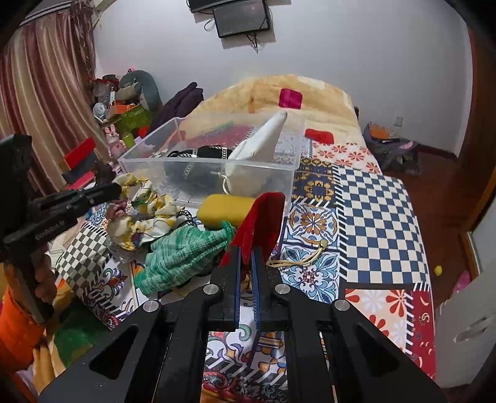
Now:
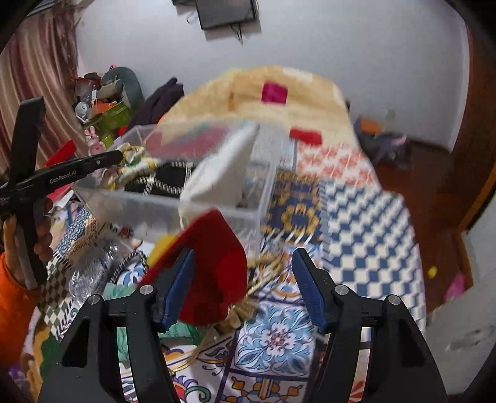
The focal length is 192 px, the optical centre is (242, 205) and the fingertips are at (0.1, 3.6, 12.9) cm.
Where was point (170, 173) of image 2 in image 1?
[209, 152]
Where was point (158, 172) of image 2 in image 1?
[199, 150]
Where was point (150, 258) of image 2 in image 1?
[200, 215]
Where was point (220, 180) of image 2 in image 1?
[260, 150]
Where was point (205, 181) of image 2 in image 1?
[246, 151]
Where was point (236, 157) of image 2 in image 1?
[270, 136]
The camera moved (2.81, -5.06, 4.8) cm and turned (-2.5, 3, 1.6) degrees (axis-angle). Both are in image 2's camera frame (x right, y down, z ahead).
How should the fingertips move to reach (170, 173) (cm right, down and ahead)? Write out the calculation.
In image 1: (209, 152)
Lens distortion: too large to triangulate
Depth by eye ≈ 23.5 cm
Right of the camera ≈ -9.4 cm
Down from the camera ≈ -4.2 cm
From the fingertips = (right, down, depth) − fingertips = (-9.4, -4.2, 23.5) − (0.1, 3.6, 12.9) = (-9.5, -7.8, 10.6) cm
Would closing now pinch that exact spot? no
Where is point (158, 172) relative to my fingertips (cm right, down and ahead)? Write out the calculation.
In image 1: (199, 150)
Lens distortion: too large to triangulate
Depth by eye ≈ 22.9 cm
Right of the camera ≈ -10.8 cm
Down from the camera ≈ -4.3 cm
From the fingertips = (right, down, depth) − fingertips = (-10.8, -4.3, 22.9) − (0.1, 3.6, 12.9) = (-10.9, -7.9, 10.0) cm
Would closing now pinch that exact spot? no
